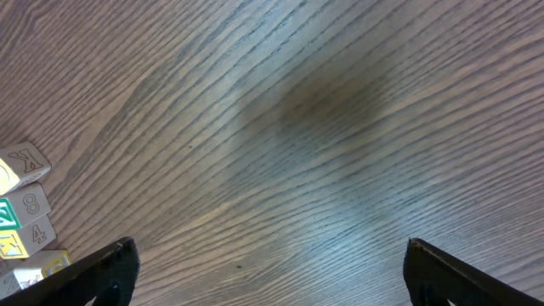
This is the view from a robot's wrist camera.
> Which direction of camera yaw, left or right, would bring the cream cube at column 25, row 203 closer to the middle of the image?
left
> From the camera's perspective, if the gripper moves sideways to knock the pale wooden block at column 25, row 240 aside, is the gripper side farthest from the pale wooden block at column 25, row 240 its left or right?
right
